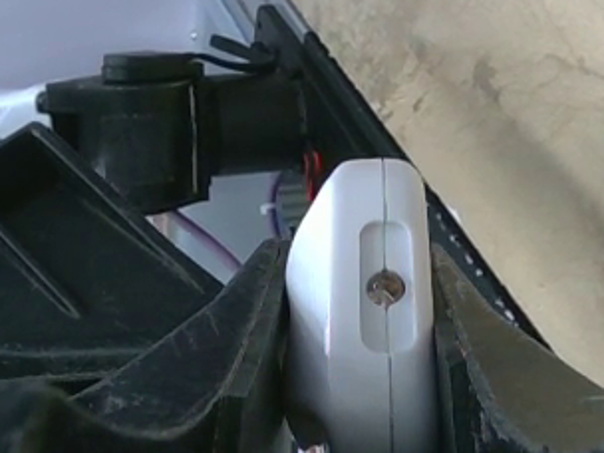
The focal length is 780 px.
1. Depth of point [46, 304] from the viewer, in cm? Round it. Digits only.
17
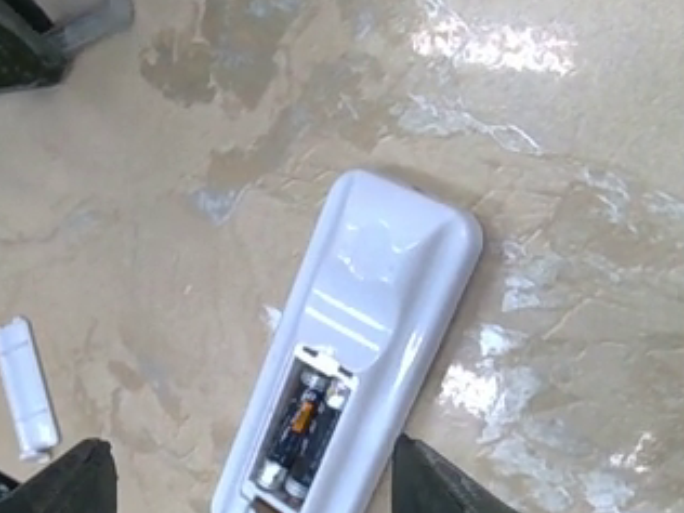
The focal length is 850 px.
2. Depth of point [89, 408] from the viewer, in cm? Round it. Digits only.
33
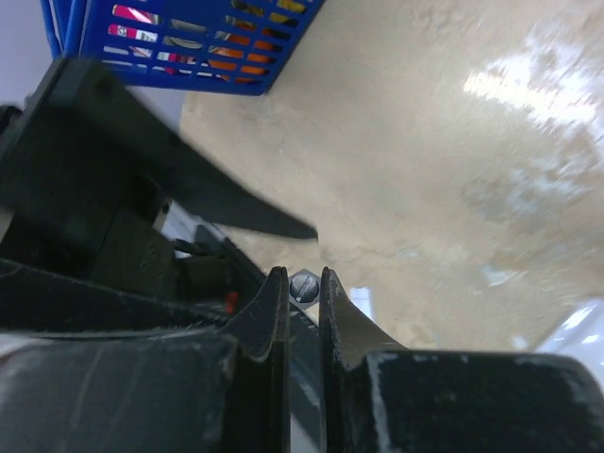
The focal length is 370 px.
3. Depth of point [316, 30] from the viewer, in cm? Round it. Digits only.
37
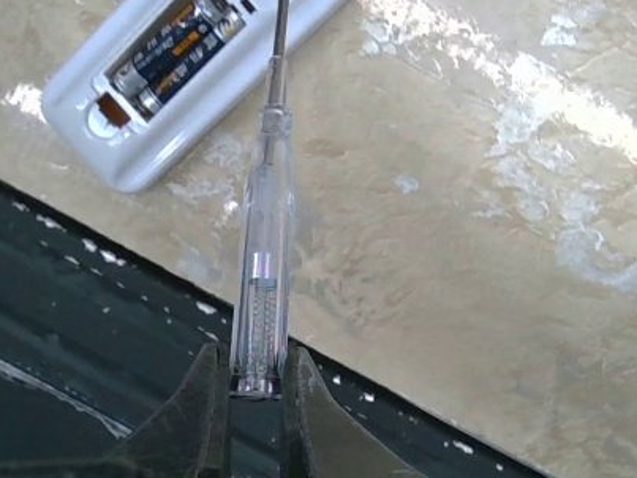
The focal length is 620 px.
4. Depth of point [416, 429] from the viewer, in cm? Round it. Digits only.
24
